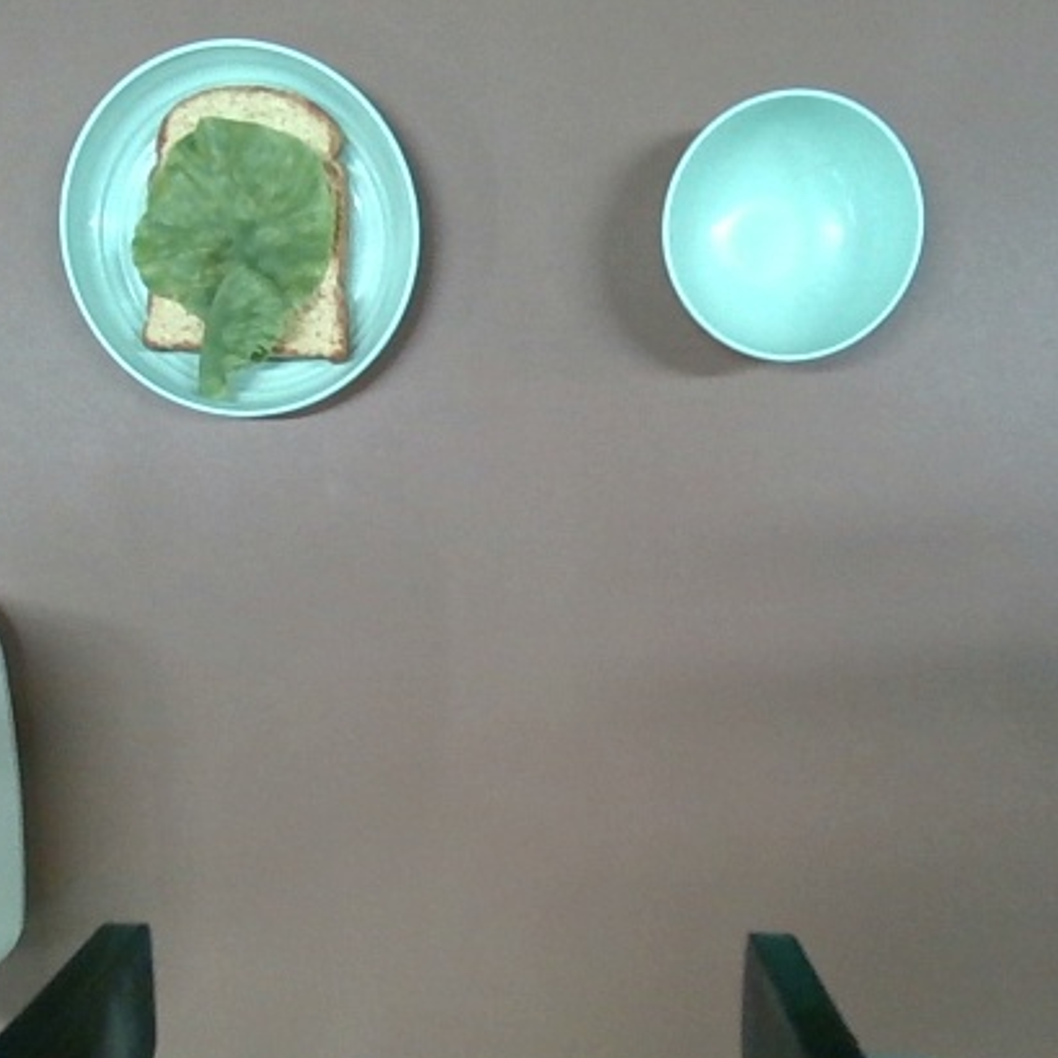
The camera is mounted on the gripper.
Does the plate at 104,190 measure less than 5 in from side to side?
No.
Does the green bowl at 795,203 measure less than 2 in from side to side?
No.
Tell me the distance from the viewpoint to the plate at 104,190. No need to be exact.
Looks like 56 cm.
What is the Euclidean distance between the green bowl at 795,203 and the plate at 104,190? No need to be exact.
Best guess: 38 cm.
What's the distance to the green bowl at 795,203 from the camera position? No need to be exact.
The camera is 55 cm from the green bowl at 795,203.
